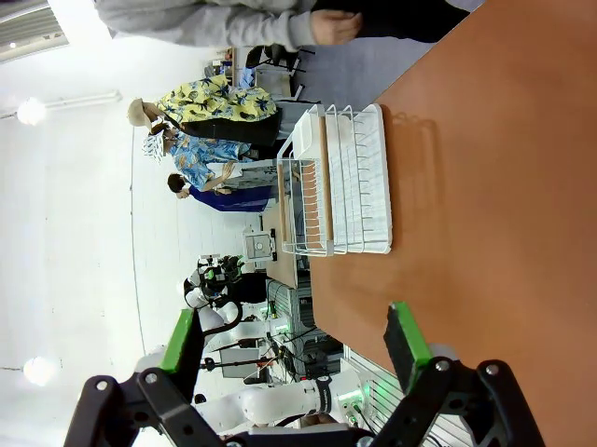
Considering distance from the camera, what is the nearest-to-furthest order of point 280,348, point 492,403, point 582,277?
point 492,403 < point 582,277 < point 280,348

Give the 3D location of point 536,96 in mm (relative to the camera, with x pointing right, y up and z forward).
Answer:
(281, 158, 306)

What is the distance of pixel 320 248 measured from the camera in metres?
1.14

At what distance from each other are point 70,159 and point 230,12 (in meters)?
3.35

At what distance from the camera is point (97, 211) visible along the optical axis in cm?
305.5

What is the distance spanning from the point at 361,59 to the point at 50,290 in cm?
364.5

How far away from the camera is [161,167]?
3295mm

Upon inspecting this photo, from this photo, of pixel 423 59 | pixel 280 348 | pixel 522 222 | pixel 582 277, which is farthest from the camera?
pixel 280 348

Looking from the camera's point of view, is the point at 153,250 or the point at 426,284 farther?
the point at 153,250

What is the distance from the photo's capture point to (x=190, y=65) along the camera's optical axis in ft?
10.31

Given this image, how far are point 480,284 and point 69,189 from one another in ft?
12.26

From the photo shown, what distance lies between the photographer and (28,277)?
275.5cm

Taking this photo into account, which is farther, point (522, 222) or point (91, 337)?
point (91, 337)

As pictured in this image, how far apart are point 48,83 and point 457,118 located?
13.359 feet

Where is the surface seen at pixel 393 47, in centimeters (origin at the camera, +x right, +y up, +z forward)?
(58.9, 114.9, 184.4)

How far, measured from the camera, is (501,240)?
0.39 meters

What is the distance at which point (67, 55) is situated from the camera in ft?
8.37

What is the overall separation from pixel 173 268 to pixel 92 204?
3.618 ft

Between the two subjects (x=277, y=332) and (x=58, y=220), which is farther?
(x=58, y=220)

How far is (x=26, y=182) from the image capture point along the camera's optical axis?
281.8cm

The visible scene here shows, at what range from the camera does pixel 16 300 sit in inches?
105.43

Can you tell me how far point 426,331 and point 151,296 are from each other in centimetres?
315.7

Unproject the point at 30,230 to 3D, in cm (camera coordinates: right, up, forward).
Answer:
(-288.0, -0.4, 280.2)
